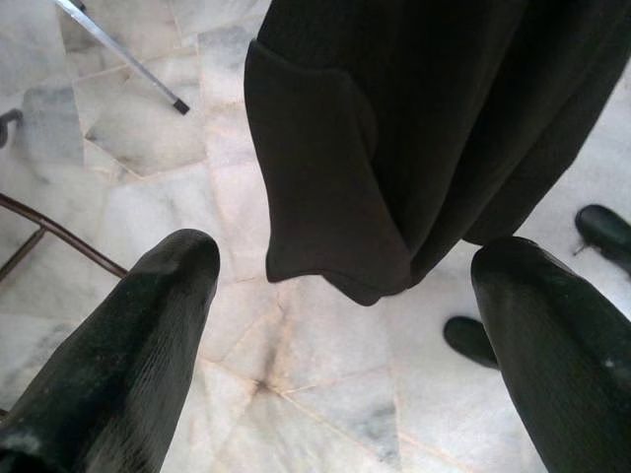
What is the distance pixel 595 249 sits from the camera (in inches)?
27.04

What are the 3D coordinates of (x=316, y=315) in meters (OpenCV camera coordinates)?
(-0.005, 0.144, 0.760)

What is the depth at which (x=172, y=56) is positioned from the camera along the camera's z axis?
0.933 meters

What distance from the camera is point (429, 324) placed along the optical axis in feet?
2.355

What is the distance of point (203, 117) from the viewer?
89.1 centimetres

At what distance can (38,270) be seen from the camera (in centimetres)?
89.9

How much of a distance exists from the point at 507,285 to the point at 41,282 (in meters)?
1.058

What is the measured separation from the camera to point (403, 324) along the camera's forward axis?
72.6 centimetres

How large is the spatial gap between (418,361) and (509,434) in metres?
0.183

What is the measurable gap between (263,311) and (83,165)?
1.888ft

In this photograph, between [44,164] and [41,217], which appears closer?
[41,217]

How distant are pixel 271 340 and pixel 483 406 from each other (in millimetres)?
395

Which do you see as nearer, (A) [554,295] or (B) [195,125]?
(A) [554,295]

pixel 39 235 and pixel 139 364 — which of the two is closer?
pixel 139 364

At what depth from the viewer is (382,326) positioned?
28.86 inches

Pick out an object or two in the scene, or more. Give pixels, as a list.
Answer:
- black cloth (394,148)

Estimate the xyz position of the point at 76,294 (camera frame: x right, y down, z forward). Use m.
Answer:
(-0.543, 0.119, 0.873)

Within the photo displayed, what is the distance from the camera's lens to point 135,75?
94.4 cm
